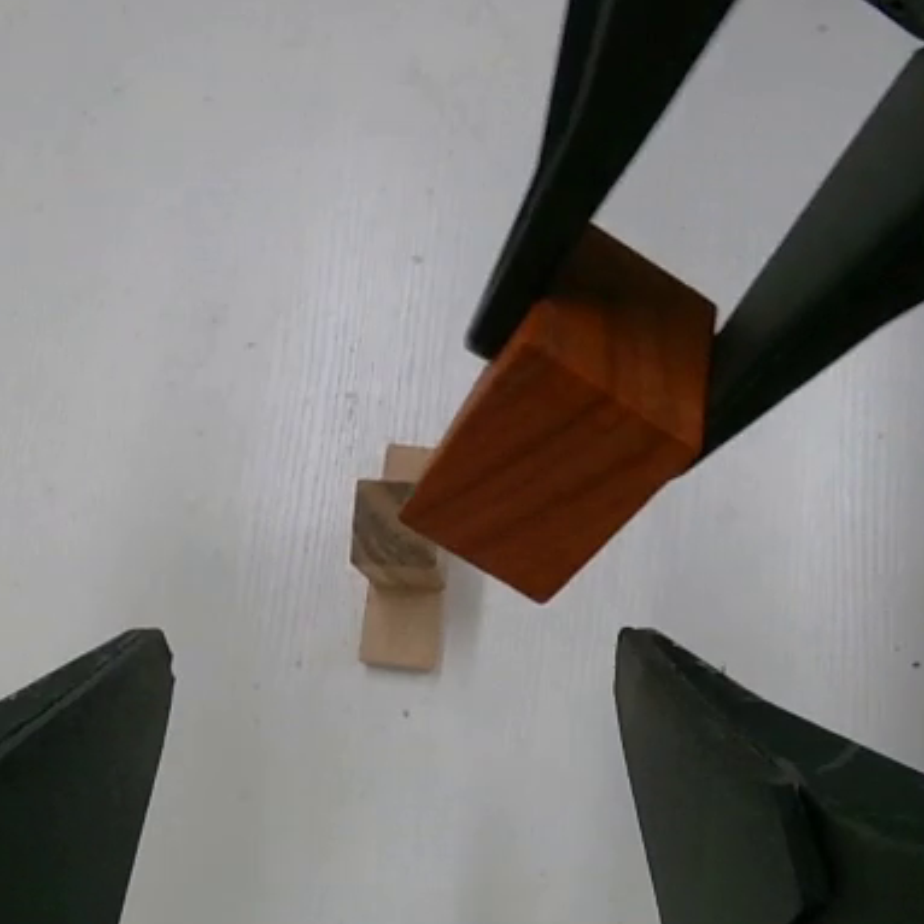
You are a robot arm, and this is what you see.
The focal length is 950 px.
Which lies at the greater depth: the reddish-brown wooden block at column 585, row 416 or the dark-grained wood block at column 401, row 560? dark-grained wood block
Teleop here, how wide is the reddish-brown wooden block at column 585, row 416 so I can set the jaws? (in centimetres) 3.1
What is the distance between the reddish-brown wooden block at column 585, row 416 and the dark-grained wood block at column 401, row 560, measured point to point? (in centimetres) 22.2
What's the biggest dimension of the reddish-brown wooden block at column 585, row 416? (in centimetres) 5.8
